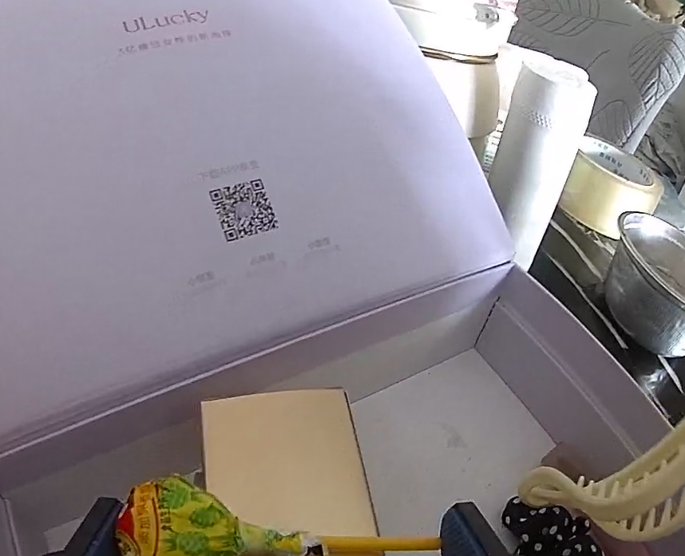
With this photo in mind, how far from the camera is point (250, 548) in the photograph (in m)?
0.095

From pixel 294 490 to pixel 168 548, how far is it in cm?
4.1

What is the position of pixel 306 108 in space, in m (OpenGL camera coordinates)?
(-0.012, 0.064, -0.177)

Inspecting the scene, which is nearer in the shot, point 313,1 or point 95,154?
point 95,154

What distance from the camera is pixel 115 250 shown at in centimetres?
13.6

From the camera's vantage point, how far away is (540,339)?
0.201 metres

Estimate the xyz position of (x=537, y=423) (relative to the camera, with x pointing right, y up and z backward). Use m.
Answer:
(0.092, -0.063, -0.208)

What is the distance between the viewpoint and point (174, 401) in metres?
0.139

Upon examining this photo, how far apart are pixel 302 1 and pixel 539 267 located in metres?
0.216

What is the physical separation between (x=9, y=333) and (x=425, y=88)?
0.188 meters

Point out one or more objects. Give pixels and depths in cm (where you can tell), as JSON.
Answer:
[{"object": "white cylinder", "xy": [538, 152], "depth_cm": 22.9}, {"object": "clip", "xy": [659, 481]}, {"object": "metal bowl", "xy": [666, 297], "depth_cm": 23.0}, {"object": "tape roll", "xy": [611, 193], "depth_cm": 34.2}, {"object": "yellow-wrapped lollipop", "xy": [180, 539], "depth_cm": 8.4}, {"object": "open white gift box", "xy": [603, 377], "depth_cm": 17.6}]

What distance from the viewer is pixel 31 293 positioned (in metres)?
0.123

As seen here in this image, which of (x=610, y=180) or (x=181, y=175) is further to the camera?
(x=610, y=180)

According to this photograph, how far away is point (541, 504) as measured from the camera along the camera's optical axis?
0.517 ft

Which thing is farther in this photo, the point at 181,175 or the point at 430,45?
the point at 430,45

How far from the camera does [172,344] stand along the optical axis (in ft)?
0.449

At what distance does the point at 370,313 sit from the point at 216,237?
58 millimetres

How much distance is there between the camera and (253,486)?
0.115m
